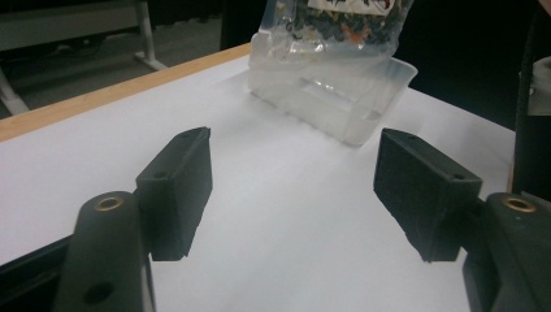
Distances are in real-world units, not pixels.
Between the spot at (381, 265) and the spot at (55, 200), how far is it? Answer: 32.8 centimeters.
distance the spot at (510, 219) and the spot at (306, 154) Answer: 32.3 centimeters.
Estimate the depth separation of the spot at (381, 265) relative to the spot at (510, 219). Answer: 21.2 centimeters.
